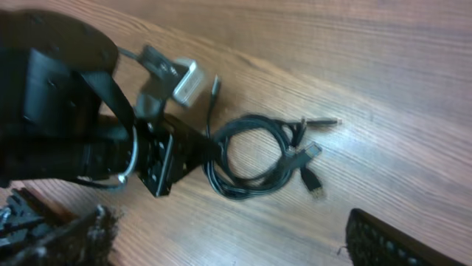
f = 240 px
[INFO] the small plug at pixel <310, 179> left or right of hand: Right.
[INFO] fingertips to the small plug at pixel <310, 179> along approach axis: 0.17 m.
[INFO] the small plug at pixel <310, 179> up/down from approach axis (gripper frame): Down by 0.10 m.
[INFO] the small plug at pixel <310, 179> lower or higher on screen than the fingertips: Higher.
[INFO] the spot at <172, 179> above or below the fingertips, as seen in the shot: Above.
